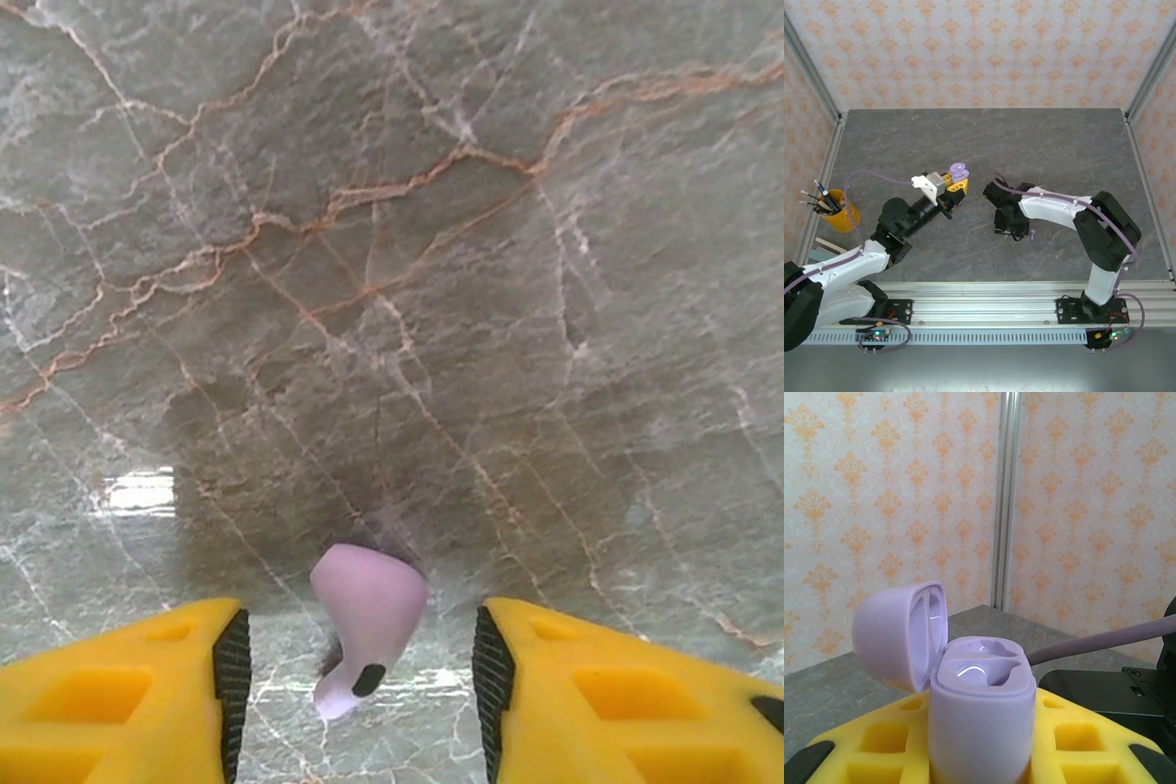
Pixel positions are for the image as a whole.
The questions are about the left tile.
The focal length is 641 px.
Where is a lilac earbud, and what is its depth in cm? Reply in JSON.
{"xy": [366, 602], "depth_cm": 8.8}
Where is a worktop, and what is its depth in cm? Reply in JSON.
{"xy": [321, 246], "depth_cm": 7.9}
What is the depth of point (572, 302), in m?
0.079
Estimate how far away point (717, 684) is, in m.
0.065
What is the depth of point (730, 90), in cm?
7.0
